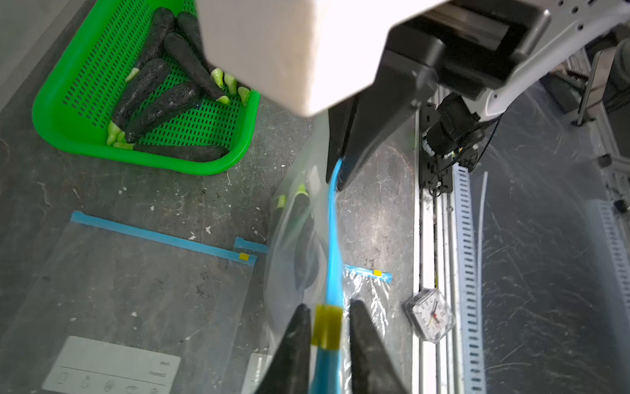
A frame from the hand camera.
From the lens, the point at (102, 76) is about forty centimetres away.
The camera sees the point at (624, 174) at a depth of sixty-one centimetres.
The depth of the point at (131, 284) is thirty-eight centimetres.
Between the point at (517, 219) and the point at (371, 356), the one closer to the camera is the point at (371, 356).
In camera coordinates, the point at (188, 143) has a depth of forty-four centimetres.
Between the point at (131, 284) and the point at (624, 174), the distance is one hundred nine centimetres.
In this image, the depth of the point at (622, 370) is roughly forty-six centimetres.
